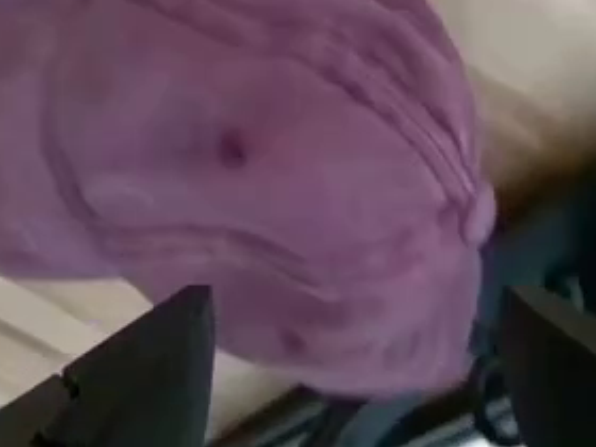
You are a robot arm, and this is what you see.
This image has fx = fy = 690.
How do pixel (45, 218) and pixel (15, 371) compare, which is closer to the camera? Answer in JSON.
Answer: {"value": "pixel (45, 218)"}
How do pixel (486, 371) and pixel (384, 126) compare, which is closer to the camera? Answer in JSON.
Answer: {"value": "pixel (384, 126)"}
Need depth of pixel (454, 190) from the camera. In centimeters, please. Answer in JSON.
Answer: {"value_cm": 18.9}
